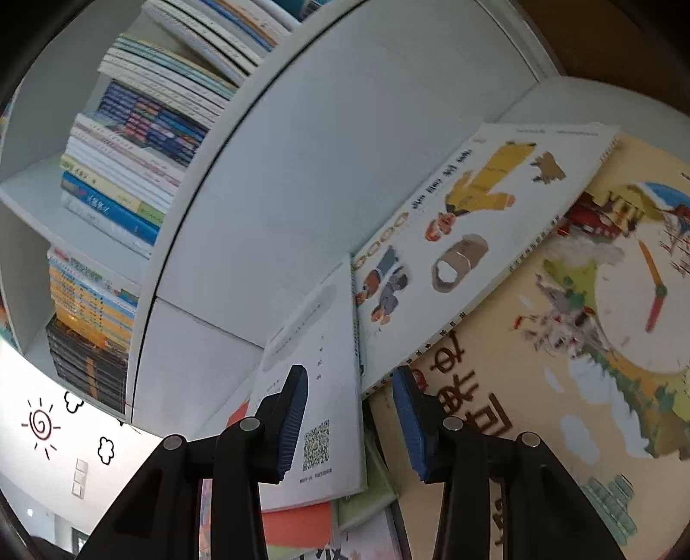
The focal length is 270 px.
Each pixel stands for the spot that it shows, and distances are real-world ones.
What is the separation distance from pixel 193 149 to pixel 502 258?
0.309 meters

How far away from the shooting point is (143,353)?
315 millimetres

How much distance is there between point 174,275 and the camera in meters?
0.251

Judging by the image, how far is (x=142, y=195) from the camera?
22.6cm

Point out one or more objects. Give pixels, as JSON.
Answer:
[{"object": "large clock-cover book", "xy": [581, 323]}]

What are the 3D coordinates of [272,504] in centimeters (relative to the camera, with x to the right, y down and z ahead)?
(-4.7, 12.5, 12.7)

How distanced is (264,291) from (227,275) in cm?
4.5

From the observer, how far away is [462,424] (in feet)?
0.237

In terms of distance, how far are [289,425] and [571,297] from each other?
0.117m

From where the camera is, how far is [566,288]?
81mm

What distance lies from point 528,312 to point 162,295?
13.54 inches

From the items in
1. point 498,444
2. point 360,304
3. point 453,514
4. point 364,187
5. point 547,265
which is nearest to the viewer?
point 453,514

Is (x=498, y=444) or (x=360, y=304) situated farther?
(x=360, y=304)

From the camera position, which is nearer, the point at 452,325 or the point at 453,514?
the point at 453,514

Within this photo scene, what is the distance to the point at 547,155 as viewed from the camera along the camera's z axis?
0.352 ft

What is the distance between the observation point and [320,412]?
14.5 centimetres

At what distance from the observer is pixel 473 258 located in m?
0.124

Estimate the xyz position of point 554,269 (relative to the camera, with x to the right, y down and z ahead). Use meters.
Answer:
(0.089, -0.015, 0.088)
